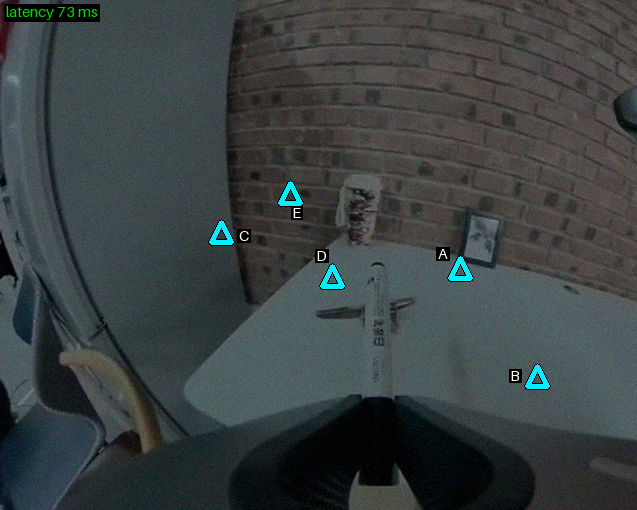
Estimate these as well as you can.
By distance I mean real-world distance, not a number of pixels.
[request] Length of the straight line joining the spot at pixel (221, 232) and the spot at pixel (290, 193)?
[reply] 257 mm
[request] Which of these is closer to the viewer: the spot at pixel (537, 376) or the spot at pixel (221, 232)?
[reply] the spot at pixel (537, 376)
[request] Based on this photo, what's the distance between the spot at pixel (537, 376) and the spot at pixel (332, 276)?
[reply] 412 mm
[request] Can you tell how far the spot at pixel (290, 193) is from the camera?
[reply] 751 mm
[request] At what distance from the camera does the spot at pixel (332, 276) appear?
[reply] 479 mm
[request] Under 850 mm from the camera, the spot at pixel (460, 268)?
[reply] yes
